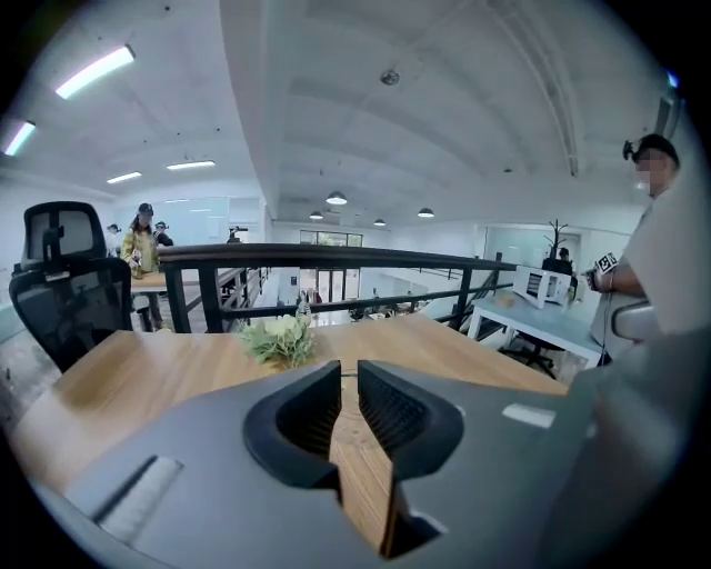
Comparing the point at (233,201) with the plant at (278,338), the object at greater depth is the point at (233,201).
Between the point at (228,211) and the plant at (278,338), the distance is 5.3 m.
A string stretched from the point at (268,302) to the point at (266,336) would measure 2.6 m.
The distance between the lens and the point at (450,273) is 5.8 m.
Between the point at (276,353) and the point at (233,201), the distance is 5.5 m.
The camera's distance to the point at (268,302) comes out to 2.6 m.
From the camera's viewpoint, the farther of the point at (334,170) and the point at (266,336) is the point at (334,170).
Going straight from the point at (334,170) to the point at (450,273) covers 5.4 m.
